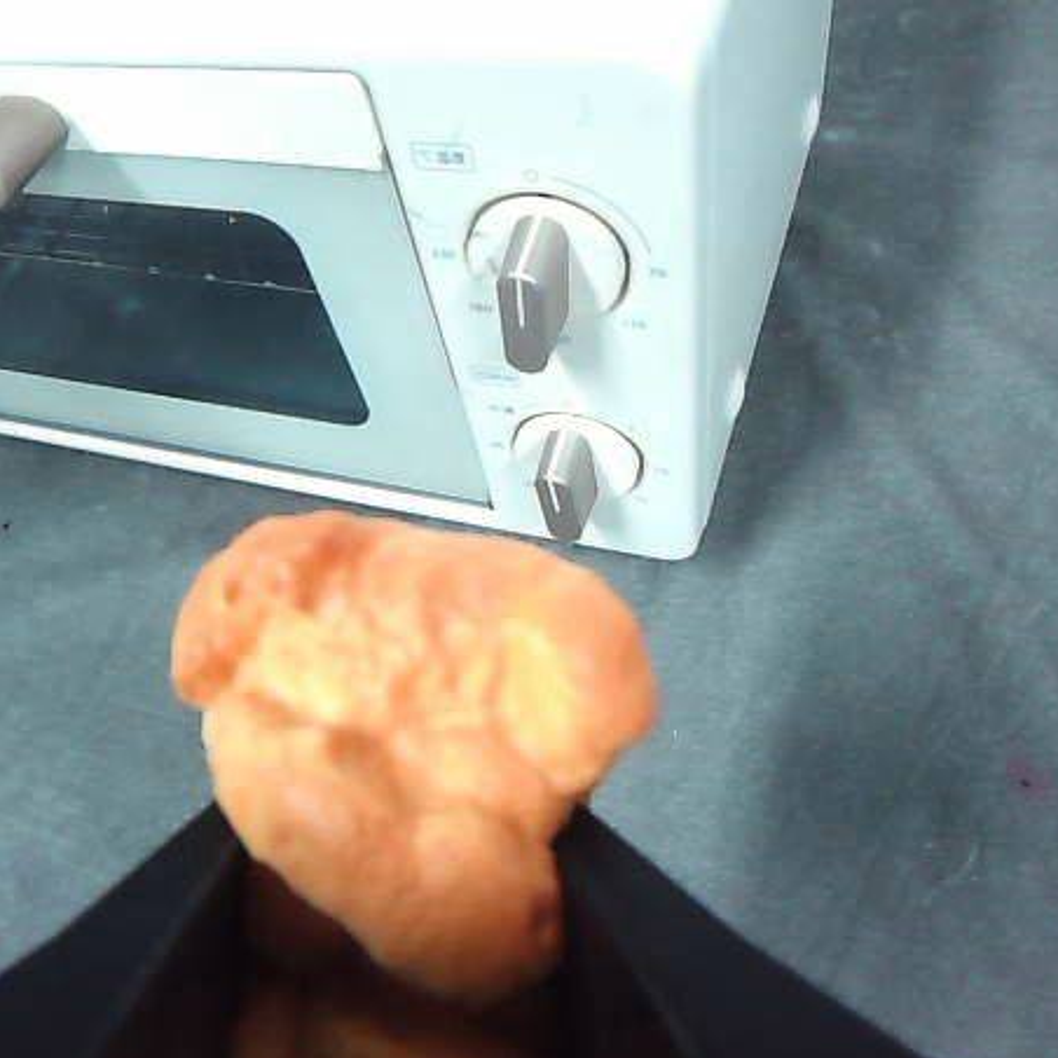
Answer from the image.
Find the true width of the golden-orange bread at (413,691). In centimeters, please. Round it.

4

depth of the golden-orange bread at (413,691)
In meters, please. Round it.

0.10

